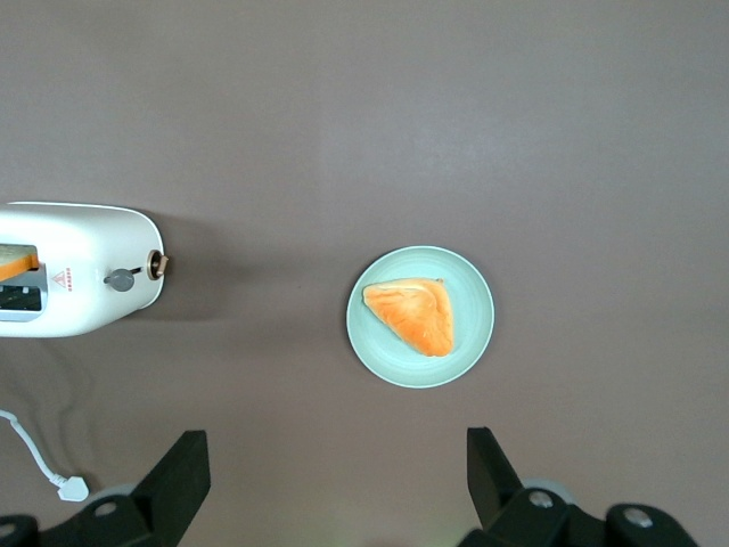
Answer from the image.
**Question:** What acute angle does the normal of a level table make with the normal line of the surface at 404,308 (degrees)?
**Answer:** 13°.

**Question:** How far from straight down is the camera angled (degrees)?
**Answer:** 10°.

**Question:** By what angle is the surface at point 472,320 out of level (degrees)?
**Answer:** 9°.

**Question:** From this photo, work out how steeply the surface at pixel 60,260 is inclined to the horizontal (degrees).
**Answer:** 2°.

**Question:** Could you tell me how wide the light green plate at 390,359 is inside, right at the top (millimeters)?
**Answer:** 179 mm.

